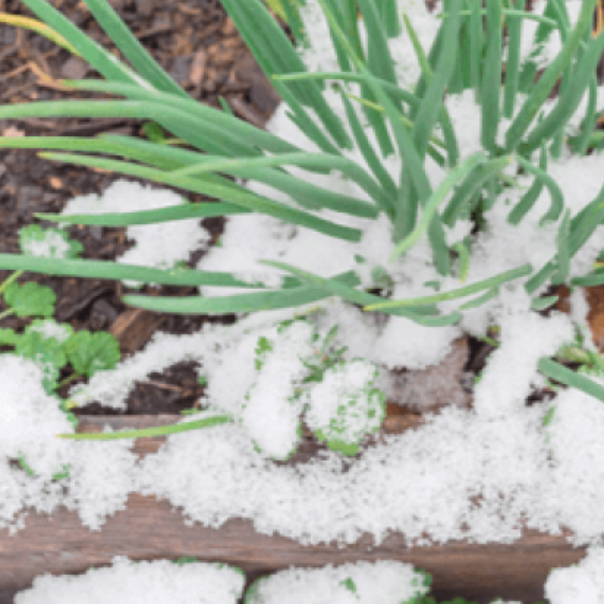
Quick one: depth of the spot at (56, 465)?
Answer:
48 cm
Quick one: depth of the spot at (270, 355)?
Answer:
47 cm
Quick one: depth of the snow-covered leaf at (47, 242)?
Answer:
55 cm
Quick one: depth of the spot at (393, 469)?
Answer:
48 cm
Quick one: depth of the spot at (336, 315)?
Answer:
52 cm
